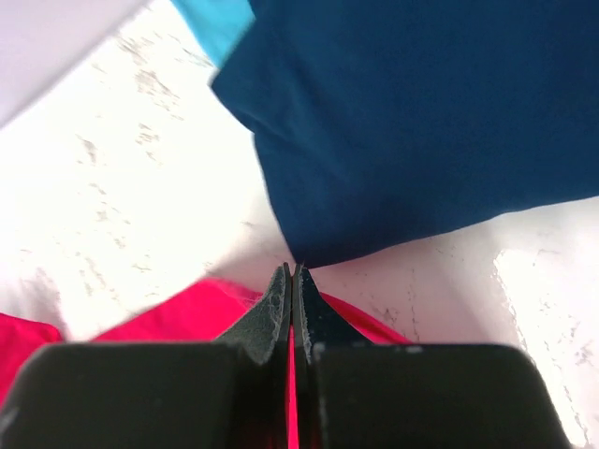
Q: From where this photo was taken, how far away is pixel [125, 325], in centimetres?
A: 36.4
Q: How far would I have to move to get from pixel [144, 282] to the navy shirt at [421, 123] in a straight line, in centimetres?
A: 28.8
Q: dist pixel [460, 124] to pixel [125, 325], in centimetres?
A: 34.7
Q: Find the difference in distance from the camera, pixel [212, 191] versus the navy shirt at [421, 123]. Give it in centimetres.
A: 11.6
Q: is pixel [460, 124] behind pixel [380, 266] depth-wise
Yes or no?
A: No.
